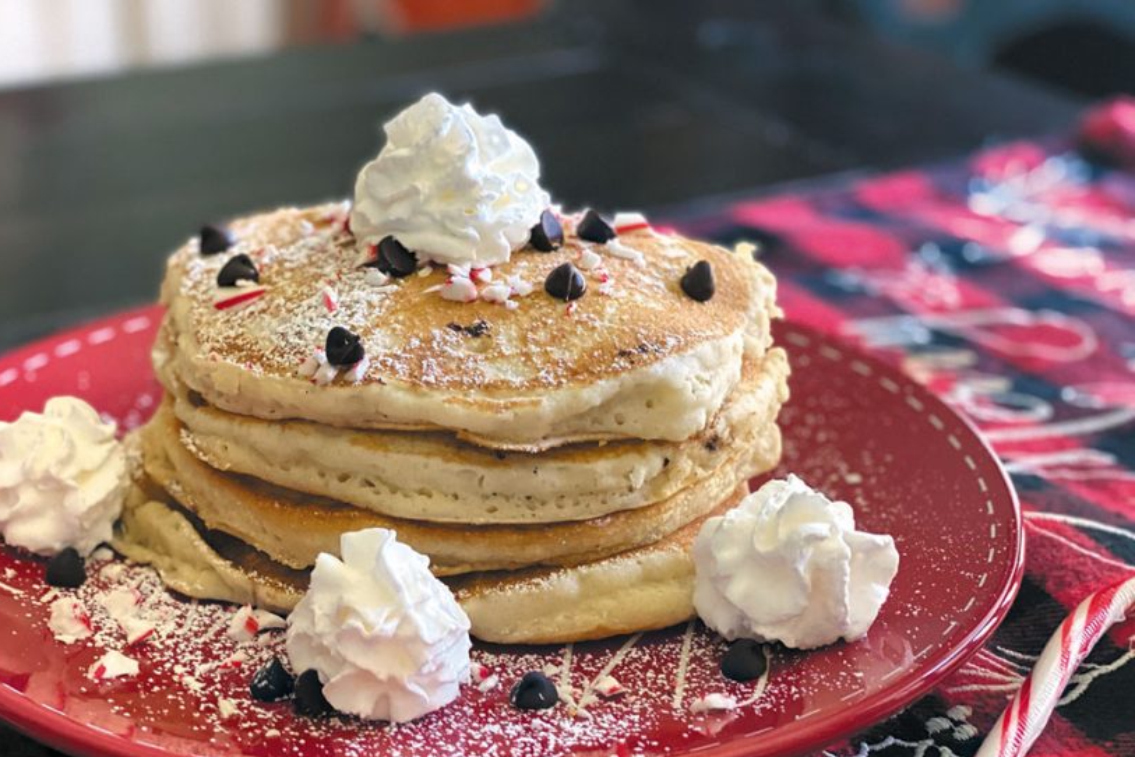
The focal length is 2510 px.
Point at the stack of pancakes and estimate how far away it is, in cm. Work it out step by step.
Pixel: (455, 423)
Endpoints: (140, 435), (775, 423)
Span in the image = √((775 - 140)² + (435 - 423)²) = 635 px
True span ≈ 14.5 cm
Depth = focal length × true span / span in the image = 2510 × 14.5 / 635 = 57.3 cm
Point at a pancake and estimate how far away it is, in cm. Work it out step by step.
Pixel: (447, 545)
Endpoints: (150, 476), (762, 471)
Span in the image = √((762 - 150)² + (476 - 471)²) = 612 px
True span ≈ 14.2 cm
Depth = focal length × true span / span in the image = 2510 × 14.2 / 612 = 58.2 cm
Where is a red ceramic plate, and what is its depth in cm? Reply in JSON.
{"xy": [479, 729], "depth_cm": 53.9}
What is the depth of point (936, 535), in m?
0.608
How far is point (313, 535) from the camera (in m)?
0.574
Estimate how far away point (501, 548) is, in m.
0.573
